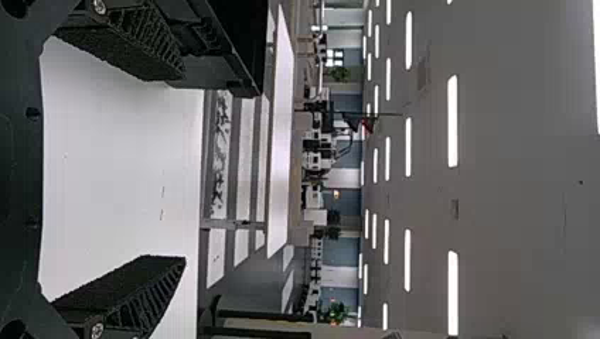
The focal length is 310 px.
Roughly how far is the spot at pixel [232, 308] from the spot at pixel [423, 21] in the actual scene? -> Estimated: 5.91 m.
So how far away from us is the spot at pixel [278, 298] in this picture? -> 6.25 m from the camera.
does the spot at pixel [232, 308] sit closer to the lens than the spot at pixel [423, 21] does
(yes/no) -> yes
